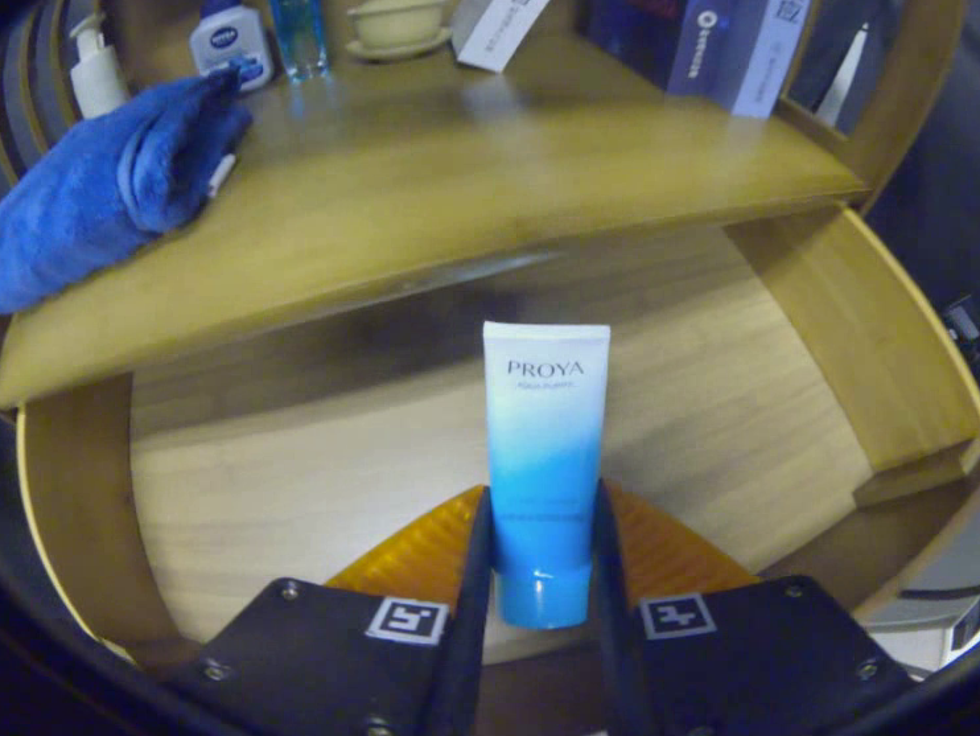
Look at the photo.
(1) What's the depth to the blue-and-white tube located at (546, 457)? Roughly is fine. Answer in a sentence.
Solution: Looking through the camera, the blue-and-white tube located at (546, 457) is about 122 mm away.
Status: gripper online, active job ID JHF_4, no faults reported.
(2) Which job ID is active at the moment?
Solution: JHF_4
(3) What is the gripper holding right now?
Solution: A PROYA tube
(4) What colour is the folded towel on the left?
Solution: The towel is blue.
(5) gripper aperture needed for the blue-and-white tube located at (546, 457)? Roughly is fine. Answer in a sentence.
Solution: For the blue-and-white tube located at (546, 457), the width is 33 mm.
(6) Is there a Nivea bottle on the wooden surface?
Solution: Yes, there is.
